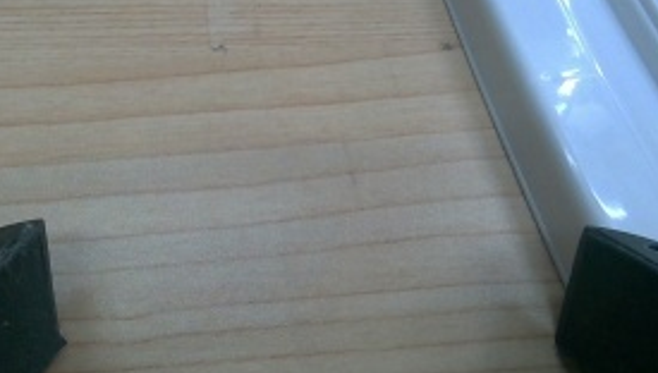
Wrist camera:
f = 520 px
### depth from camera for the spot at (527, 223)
0.116m.

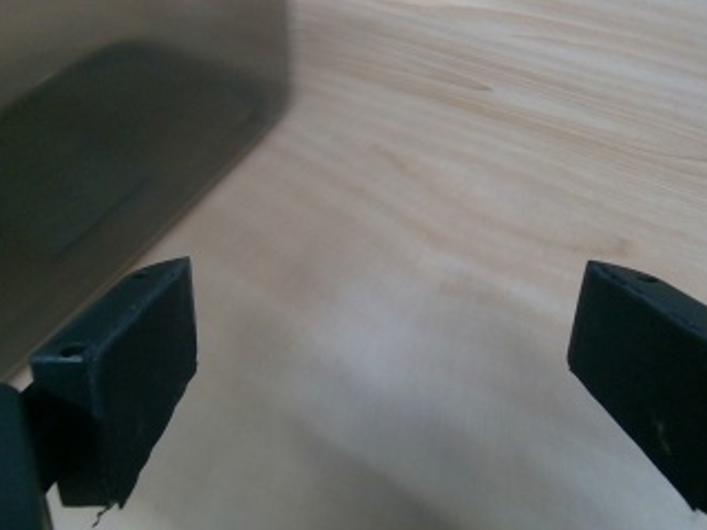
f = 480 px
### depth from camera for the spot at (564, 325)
0.146m.

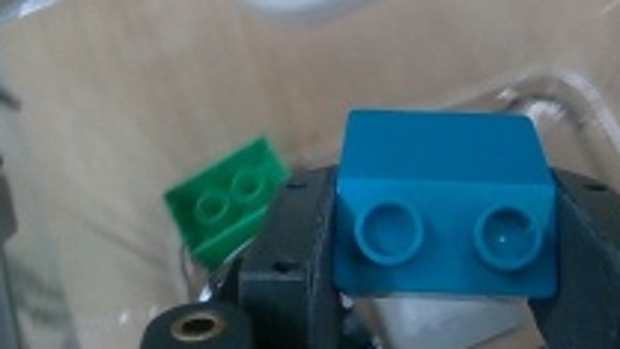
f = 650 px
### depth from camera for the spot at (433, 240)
0.096m.

